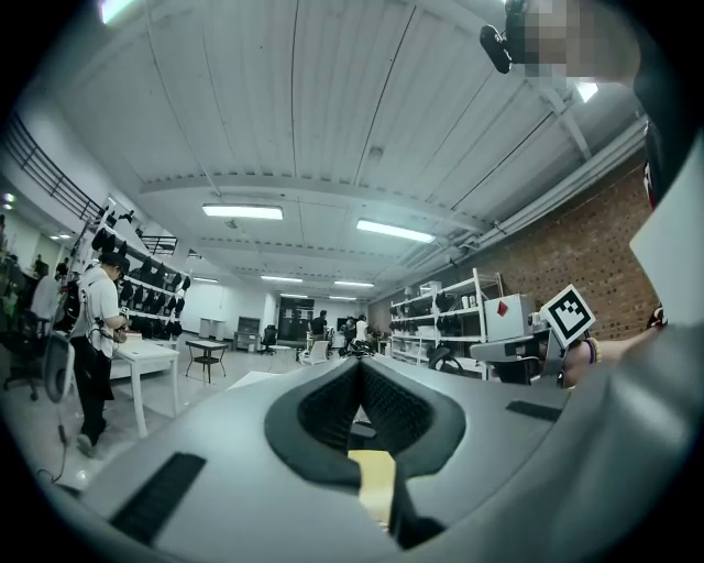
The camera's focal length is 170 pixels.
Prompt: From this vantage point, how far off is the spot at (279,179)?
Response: about 1.62 m

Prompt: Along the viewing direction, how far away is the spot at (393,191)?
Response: about 1.85 m

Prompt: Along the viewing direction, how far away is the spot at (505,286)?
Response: about 1.87 m

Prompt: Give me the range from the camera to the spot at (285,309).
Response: about 4.22 m

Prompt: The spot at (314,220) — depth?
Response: about 2.43 m

